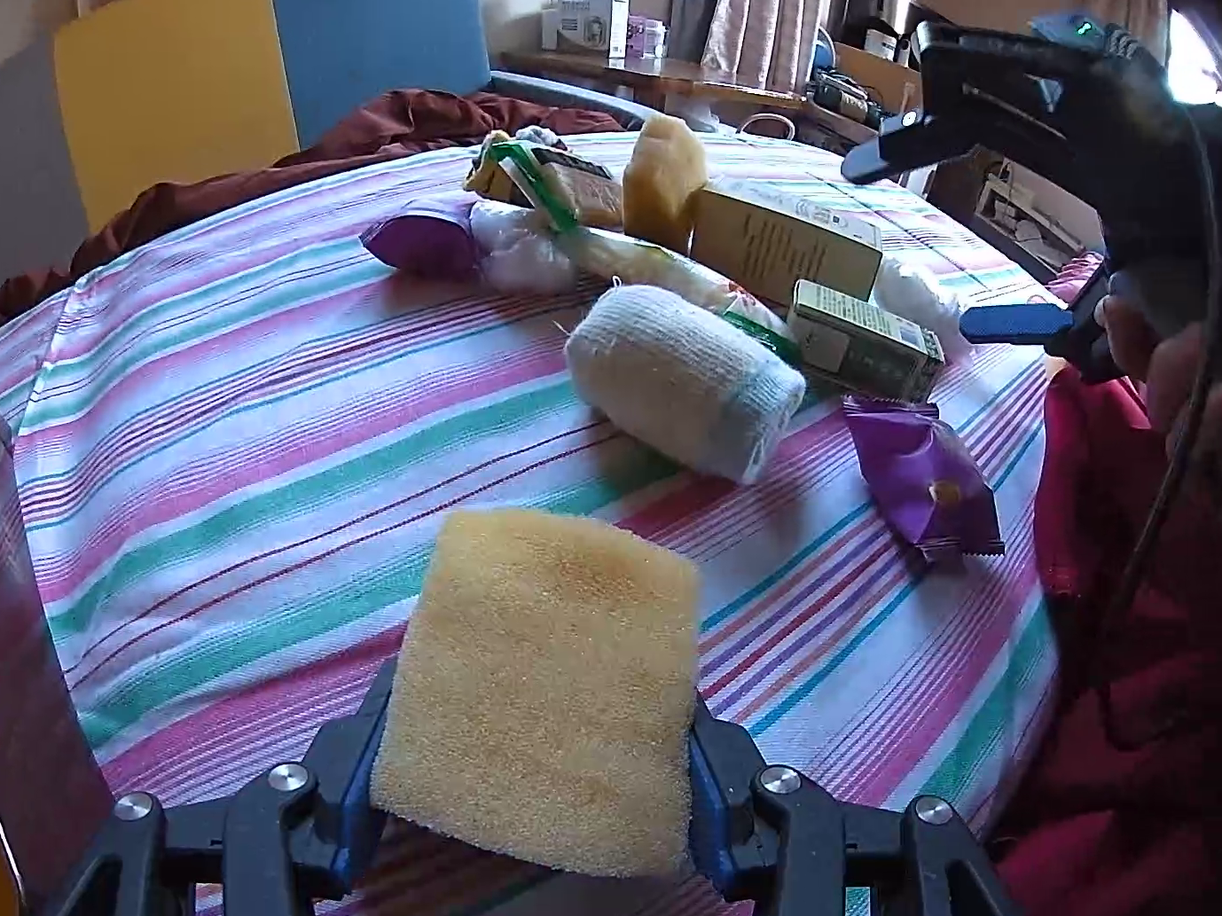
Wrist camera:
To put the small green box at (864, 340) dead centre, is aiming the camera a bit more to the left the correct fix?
no
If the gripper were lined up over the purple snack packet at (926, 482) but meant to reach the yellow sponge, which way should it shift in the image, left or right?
left
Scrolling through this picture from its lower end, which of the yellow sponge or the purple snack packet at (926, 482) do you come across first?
the yellow sponge
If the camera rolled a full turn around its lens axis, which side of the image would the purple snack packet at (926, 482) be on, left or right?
right
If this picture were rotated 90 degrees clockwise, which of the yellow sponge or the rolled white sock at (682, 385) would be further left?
the yellow sponge
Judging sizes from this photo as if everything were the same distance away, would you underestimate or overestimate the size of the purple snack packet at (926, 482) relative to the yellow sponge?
underestimate
